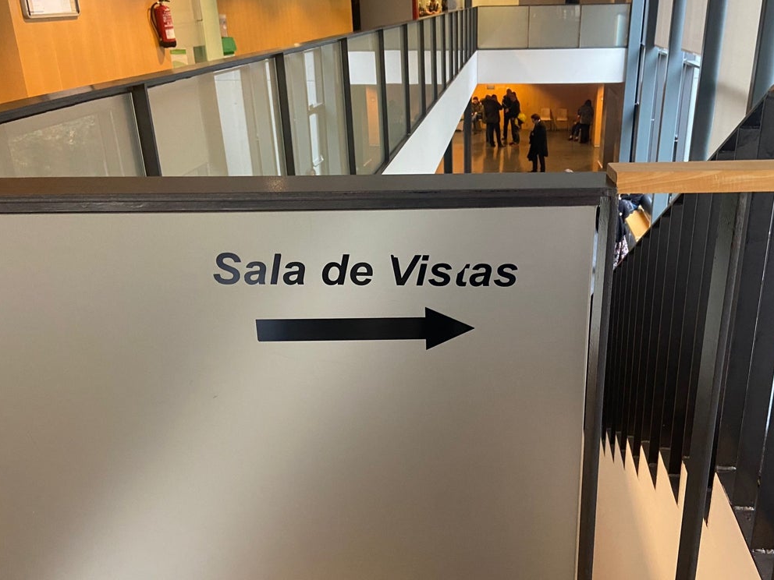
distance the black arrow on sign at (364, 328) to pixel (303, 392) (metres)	0.16
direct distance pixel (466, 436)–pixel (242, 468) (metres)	0.41
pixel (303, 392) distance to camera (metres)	1.42
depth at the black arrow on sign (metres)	1.41
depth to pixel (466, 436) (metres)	1.43
